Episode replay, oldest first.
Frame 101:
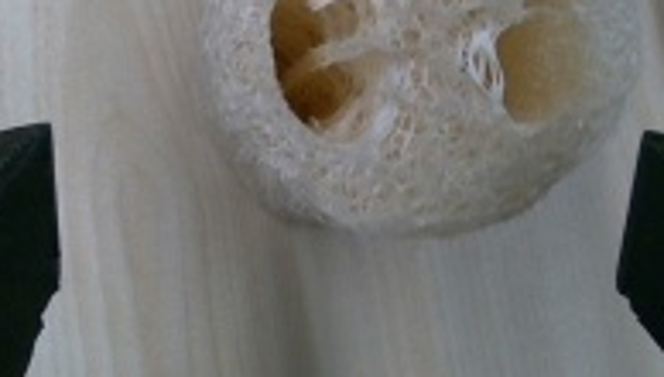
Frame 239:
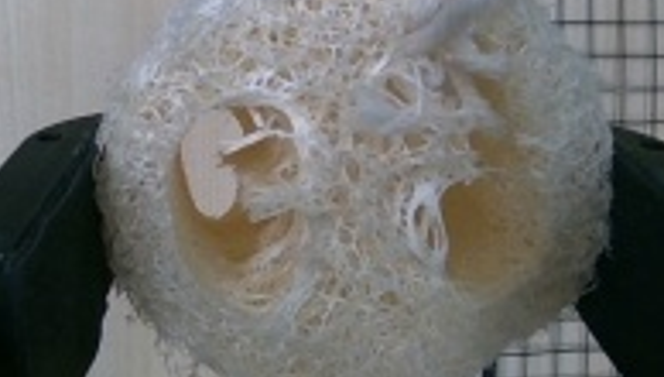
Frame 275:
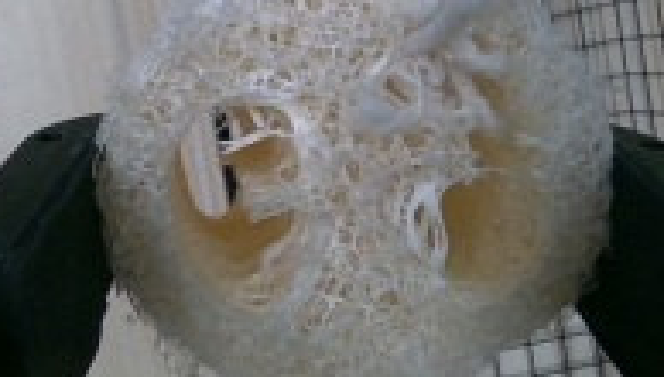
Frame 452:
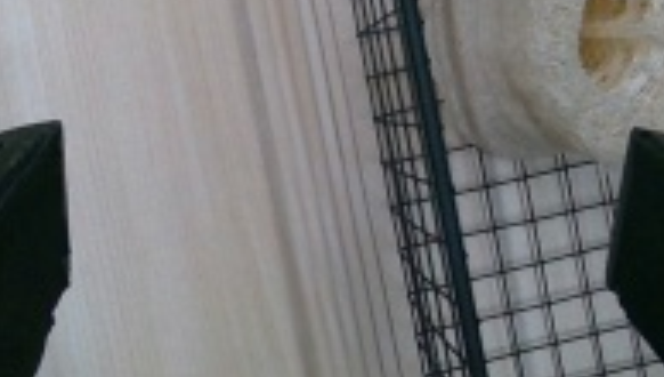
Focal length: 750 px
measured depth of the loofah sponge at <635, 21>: 15 cm
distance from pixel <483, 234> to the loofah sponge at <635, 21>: 10 cm
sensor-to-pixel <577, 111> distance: 16 cm
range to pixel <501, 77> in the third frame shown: 8 cm
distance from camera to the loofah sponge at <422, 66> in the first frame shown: 11 cm
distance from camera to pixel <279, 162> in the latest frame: 23 cm
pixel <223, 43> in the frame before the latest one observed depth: 8 cm
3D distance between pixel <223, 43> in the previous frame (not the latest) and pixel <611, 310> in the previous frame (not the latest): 6 cm
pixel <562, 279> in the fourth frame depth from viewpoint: 24 cm
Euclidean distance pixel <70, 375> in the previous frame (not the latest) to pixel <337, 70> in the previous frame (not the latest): 4 cm
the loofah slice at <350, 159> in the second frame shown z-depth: 8 cm
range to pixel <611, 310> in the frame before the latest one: 9 cm
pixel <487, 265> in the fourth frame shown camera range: 24 cm
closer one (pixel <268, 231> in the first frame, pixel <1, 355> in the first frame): pixel <1, 355> in the first frame
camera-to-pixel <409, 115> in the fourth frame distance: 23 cm
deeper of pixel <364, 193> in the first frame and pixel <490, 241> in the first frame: pixel <490, 241> in the first frame
